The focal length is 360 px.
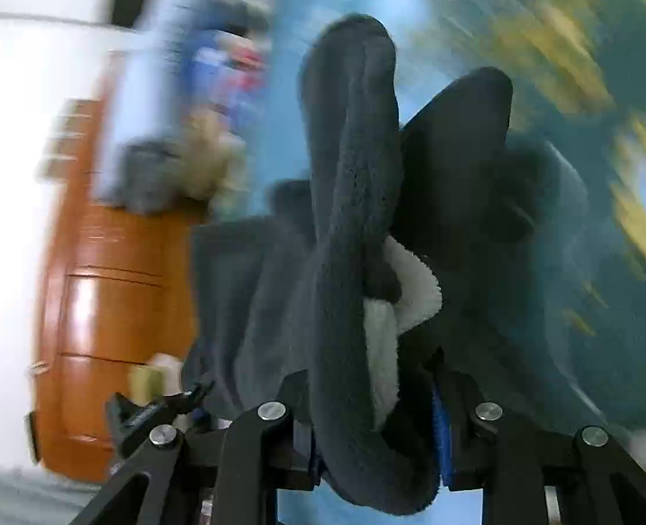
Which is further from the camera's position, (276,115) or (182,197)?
(182,197)

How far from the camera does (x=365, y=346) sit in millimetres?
87

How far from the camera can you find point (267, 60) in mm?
1015

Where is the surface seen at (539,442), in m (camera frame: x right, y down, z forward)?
(0.048, 0.043, 0.064)

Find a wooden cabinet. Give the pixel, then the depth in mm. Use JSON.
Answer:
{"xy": [103, 295], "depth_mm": 1022}

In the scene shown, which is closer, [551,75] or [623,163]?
[623,163]

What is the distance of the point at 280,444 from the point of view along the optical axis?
77mm

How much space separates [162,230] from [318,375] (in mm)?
1212

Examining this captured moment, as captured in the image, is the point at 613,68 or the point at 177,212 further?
the point at 177,212

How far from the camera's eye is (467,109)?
15.4cm

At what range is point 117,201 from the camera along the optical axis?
1031mm

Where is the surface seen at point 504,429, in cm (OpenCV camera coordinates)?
(3.9, 3.8, 6.6)

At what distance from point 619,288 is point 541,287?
52 millimetres

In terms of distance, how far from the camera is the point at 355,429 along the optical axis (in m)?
0.077

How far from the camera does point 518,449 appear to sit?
0.193ft

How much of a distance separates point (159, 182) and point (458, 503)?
104.3cm

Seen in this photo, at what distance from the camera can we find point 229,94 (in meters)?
0.960
